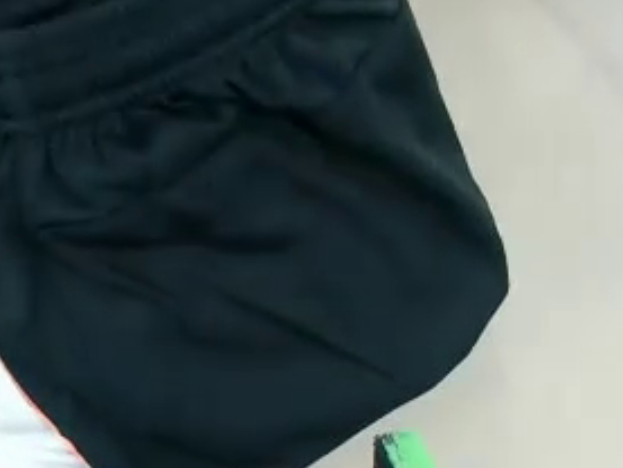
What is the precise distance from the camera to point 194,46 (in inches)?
9.75

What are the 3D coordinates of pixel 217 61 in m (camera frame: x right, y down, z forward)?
(-0.029, -0.055, 0.253)

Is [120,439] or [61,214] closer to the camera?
[61,214]

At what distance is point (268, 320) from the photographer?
28.1 centimetres

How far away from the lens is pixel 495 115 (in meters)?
0.458

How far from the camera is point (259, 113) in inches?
10.30

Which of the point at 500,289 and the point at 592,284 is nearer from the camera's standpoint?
the point at 500,289

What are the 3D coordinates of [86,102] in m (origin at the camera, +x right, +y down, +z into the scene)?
(-0.068, -0.040, 0.238)

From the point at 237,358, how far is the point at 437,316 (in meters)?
0.081

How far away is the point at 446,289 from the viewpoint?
1.017 feet

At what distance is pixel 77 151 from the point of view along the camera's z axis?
0.787 feet

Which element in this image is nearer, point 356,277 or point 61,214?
point 61,214

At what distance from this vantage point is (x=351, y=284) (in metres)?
0.287

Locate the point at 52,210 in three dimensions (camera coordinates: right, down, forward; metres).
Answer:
(-0.080, -0.007, 0.243)

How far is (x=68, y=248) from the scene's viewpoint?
25.5 centimetres

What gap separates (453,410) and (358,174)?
20.0 cm

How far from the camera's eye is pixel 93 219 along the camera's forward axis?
0.246m

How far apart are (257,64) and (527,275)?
0.254 metres

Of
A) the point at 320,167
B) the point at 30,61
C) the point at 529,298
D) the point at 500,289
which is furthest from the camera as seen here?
the point at 529,298

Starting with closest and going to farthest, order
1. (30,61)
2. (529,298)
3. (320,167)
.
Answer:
(30,61)
(320,167)
(529,298)

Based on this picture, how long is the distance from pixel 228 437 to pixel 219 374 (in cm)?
2.7

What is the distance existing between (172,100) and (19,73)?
1.97 inches

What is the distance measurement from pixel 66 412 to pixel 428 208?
5.93 inches
